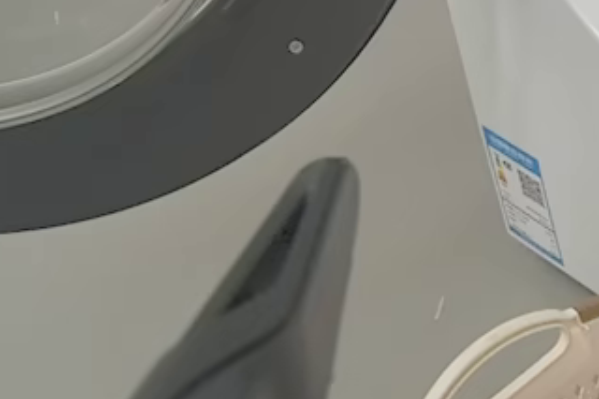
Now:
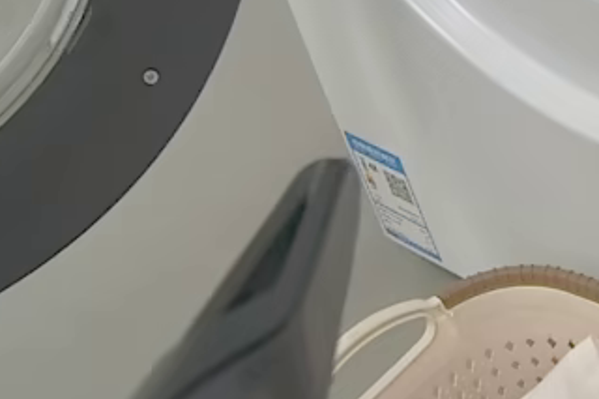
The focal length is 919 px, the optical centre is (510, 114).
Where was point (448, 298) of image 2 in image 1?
[584, 311]
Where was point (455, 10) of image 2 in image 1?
out of view
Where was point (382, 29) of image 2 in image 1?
[542, 32]
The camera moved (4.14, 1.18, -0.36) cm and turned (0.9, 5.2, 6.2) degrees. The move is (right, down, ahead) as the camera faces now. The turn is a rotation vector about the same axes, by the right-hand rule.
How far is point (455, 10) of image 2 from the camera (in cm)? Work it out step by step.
In image 1: out of view, so can't triangulate
Depth by eye ≈ 51.8 cm
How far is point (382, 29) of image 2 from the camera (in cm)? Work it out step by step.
In image 1: (542, 32)
Lens distortion: small
Without the rotation = (542, 32) rotated by (-0.9, -5.2, -6.2) degrees = (450, 48)
Disparity in x = 450 - 382 = 68 px
Pixels from centre = 450 - 510 = -60 px
Depth = (focal length * move right - pixels from centre * move ahead) / disparity = (919 * 4.14 - (-60) * (-0.36)) / 68 = (3804.66 - 21.6) / 68 = 3783.06 / 68 = 55.6 cm
